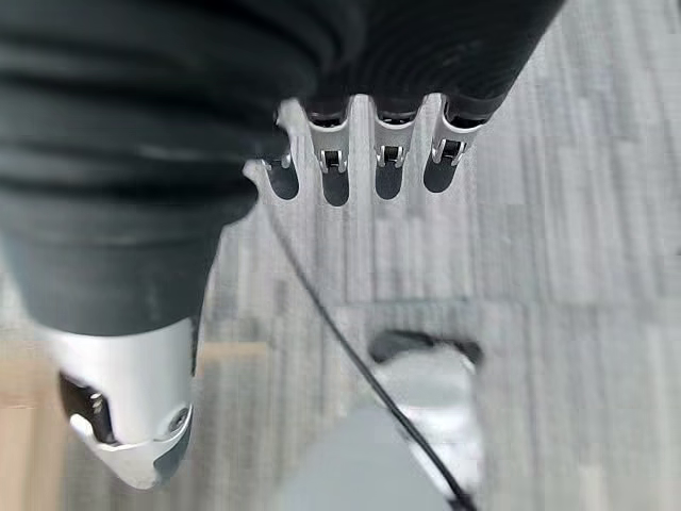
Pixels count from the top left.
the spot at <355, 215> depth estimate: 63.9cm
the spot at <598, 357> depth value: 53.8cm
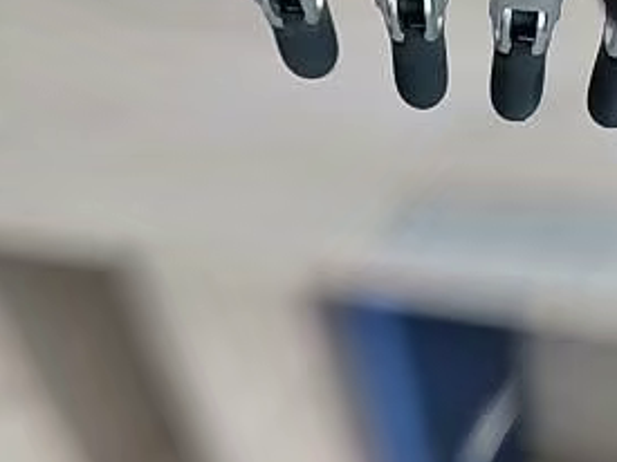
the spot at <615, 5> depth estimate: 6.3cm
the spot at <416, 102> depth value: 19.1cm
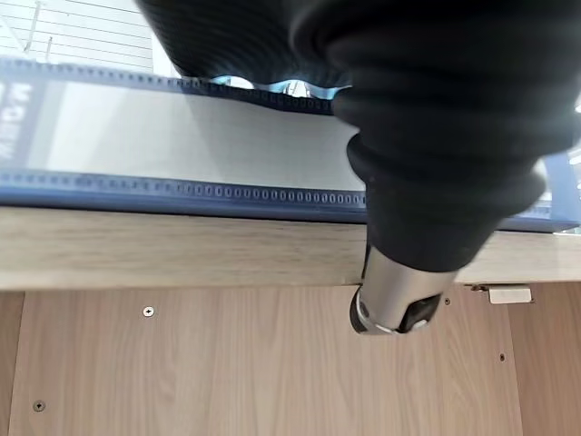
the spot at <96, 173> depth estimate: 9.6cm
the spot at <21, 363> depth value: 26.5cm
